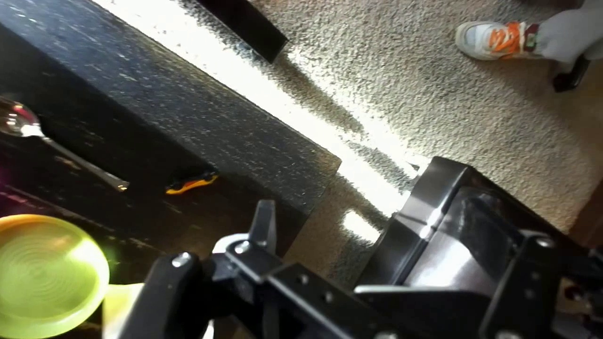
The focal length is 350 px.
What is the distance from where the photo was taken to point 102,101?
0.468 m

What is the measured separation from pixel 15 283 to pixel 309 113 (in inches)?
28.10

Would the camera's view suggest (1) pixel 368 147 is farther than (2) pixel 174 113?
Yes

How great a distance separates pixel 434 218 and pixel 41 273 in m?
0.745

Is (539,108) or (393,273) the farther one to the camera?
(539,108)

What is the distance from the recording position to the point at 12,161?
454 mm

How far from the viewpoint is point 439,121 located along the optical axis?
1066 millimetres

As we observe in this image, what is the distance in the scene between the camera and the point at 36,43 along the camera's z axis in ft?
1.434

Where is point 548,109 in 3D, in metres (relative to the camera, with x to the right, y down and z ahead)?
(0.814, -0.207, 1.152)

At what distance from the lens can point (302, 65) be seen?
0.933m

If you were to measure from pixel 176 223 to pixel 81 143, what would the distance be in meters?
0.170

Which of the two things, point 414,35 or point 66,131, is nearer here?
point 66,131

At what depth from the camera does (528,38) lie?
906 millimetres

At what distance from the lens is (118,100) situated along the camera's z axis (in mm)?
471

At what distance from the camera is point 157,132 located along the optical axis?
1.615ft

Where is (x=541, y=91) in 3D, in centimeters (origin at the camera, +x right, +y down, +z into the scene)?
(77.9, -26.5, 113.2)

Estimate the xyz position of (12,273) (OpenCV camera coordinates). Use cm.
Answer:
(-39.3, 13.7, 46.6)

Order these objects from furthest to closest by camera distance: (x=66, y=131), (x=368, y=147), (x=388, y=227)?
(x=368, y=147) → (x=388, y=227) → (x=66, y=131)

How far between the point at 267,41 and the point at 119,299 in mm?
600

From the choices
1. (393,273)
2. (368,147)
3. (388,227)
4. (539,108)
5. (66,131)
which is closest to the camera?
(66,131)

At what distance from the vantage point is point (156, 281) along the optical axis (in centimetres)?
9.8

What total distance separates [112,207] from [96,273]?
96mm

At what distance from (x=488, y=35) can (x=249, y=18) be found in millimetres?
662
